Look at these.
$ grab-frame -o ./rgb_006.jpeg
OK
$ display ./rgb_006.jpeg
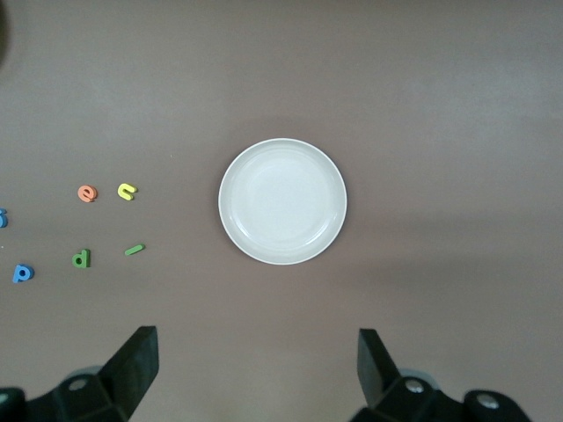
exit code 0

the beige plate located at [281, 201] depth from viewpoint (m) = 0.547
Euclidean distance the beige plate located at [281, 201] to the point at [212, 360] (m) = 0.313
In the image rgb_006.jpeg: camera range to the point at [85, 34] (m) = 0.509
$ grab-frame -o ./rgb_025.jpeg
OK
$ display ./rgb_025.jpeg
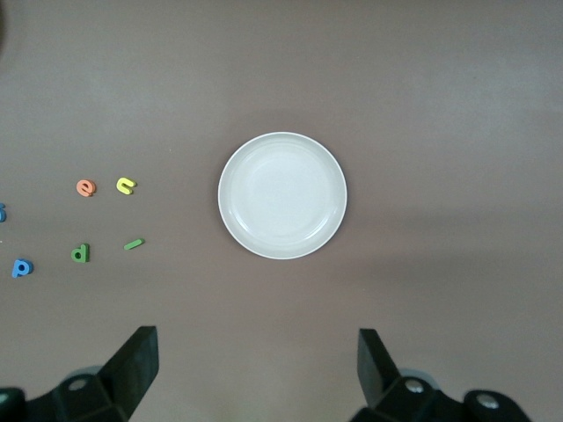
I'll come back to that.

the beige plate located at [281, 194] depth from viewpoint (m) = 0.544
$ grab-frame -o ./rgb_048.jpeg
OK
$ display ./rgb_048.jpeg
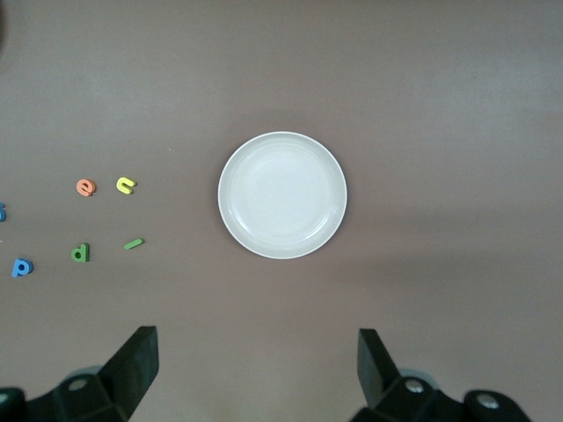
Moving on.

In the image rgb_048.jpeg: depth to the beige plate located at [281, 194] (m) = 0.544
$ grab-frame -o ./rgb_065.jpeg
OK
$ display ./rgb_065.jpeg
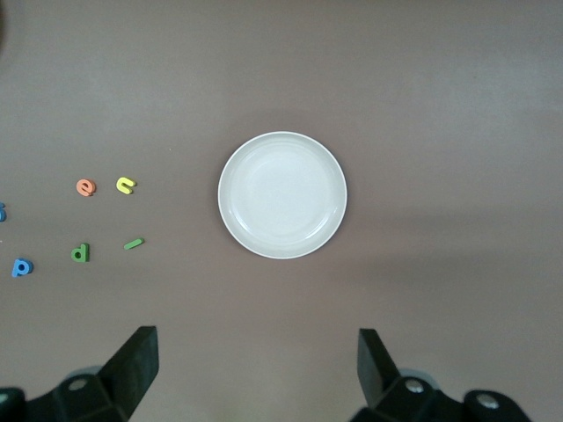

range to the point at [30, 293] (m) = 0.584
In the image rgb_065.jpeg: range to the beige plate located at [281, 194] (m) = 0.544
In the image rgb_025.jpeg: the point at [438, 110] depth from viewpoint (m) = 0.521
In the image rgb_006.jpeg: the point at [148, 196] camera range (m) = 0.551
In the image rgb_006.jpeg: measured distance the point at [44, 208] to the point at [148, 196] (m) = 0.176
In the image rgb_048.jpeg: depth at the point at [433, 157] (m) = 0.535
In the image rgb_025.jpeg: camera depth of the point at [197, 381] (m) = 0.615
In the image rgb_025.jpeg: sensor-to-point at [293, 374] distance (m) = 0.610
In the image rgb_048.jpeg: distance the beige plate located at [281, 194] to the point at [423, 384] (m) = 0.450
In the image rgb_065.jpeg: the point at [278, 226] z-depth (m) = 0.554
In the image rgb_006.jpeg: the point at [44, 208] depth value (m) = 0.556
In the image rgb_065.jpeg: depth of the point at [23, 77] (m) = 0.516
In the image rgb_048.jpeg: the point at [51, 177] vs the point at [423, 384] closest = point at [423, 384]
